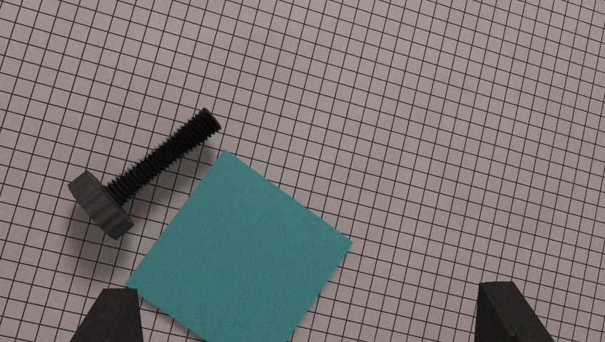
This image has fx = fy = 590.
### Determine the displacement, expressed in the gripper frame, that brings the fingertips to point (49,67). Report lengths in mm.
Left by 143 millimeters, up by 40 millimeters, forward by 190 millimeters

### Is the bolt at (118,192) left or right of the gripper, and by how much, in mm?
Left by 98 millimeters

### The tile at (240,258) sits on which side of the fingers, left or right?
Left

### The tile at (240,258): how far in front of the fingers, along the direction the hand points, in mm?
161 millimeters

### Fingertips: closer than 200 millimeters to point (588,18)? (yes/no)
No

### Give the straight-line distance between point (276,193) and the tool tip. Report lengths in mm.
182 millimeters

